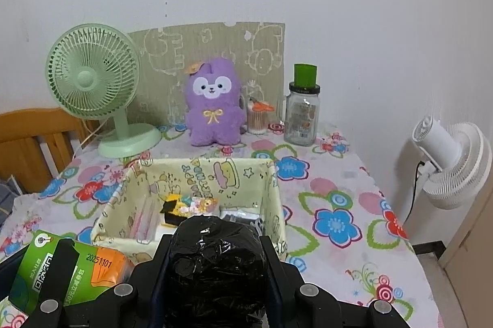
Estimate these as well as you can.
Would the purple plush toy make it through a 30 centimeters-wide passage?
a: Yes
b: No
a: Yes

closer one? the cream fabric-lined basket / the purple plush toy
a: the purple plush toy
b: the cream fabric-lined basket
b: the cream fabric-lined basket

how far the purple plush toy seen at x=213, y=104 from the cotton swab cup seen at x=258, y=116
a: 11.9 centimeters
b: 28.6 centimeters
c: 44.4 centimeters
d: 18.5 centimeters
a: 11.9 centimeters

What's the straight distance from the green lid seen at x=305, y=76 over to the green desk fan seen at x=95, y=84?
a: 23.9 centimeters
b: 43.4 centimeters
b: 43.4 centimeters

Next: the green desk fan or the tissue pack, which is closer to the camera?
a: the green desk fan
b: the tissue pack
b: the tissue pack

